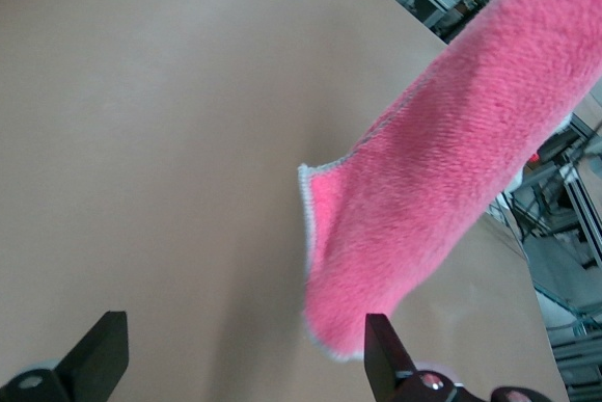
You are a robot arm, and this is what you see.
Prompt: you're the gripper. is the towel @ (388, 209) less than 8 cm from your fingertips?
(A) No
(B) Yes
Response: A

